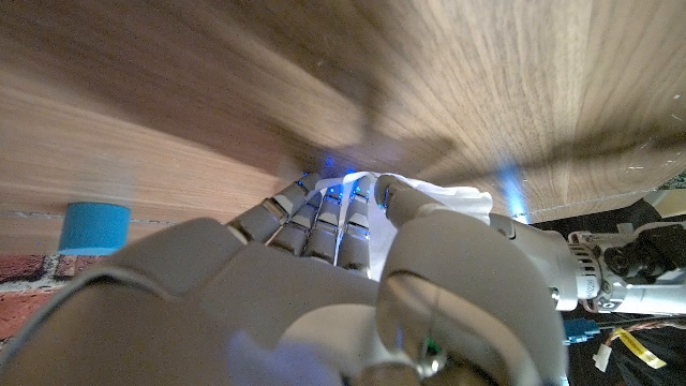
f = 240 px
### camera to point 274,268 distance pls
approx. 7 cm

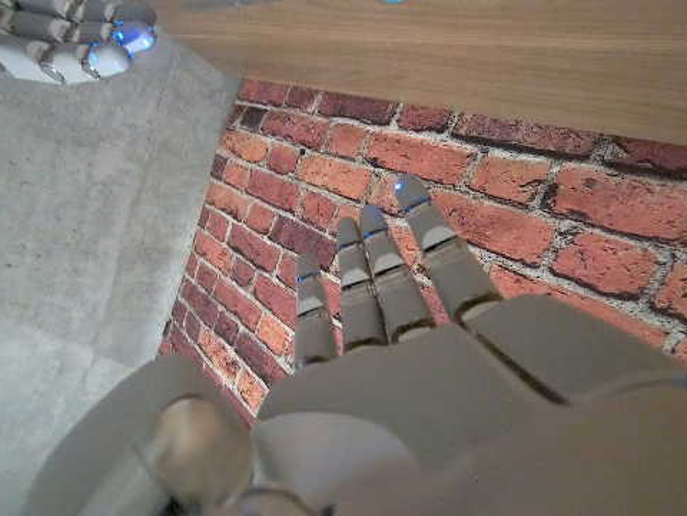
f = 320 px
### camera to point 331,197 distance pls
approx. 66 cm

